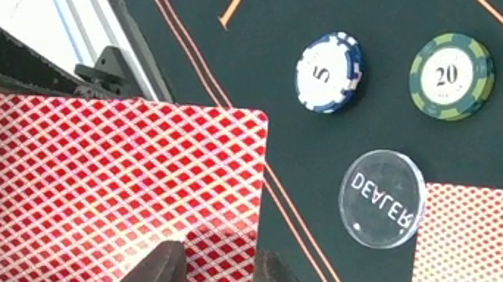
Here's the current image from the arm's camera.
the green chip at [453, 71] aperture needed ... 3.9 cm.
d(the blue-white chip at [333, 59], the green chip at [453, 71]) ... 7.0 cm.
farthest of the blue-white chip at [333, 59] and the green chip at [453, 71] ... The blue-white chip.
